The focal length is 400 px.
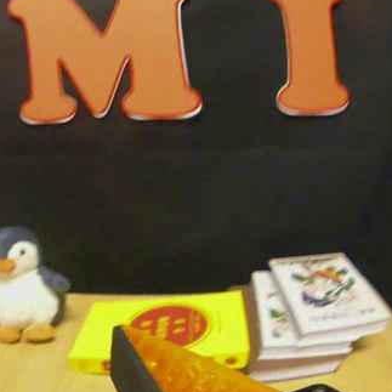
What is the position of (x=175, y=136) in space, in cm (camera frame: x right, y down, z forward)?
(-4.0, -13.9, 82.4)

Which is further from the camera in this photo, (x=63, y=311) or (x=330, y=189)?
(x=330, y=189)

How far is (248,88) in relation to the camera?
791 millimetres

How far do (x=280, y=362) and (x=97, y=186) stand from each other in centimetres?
57.7

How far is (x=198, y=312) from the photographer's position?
620 millimetres

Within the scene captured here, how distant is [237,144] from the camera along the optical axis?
825 mm

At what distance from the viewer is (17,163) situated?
0.855 meters

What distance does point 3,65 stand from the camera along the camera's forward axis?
77.5cm

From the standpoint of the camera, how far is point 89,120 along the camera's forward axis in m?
0.816

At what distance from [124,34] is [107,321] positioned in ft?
2.049

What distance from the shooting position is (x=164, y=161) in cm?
84.0

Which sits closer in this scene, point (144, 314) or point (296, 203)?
point (144, 314)

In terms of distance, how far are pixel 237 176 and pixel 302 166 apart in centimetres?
14.7

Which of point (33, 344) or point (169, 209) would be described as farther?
point (169, 209)

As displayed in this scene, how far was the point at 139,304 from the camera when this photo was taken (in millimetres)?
640

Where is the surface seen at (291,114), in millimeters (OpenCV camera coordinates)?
(212, -180, 807)

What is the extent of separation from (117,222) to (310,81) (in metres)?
0.551
